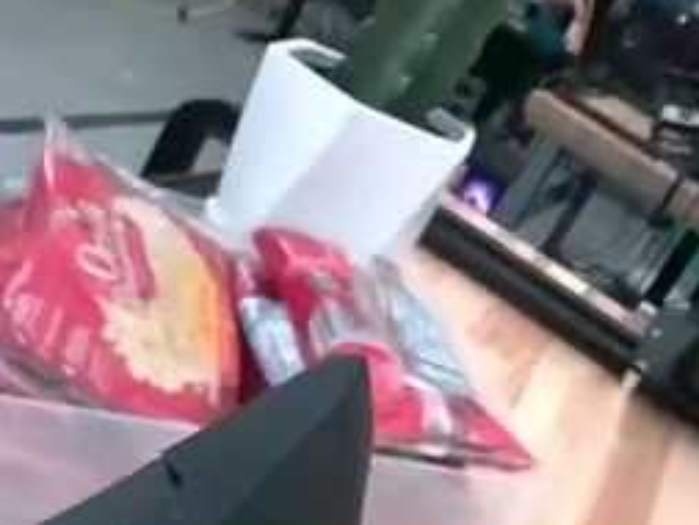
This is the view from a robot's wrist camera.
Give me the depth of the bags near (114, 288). 13.9 in
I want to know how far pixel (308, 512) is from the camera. 3.4 in
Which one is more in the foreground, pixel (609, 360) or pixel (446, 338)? pixel (446, 338)
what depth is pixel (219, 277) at 16.3 in
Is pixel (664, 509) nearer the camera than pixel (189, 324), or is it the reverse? pixel (189, 324)
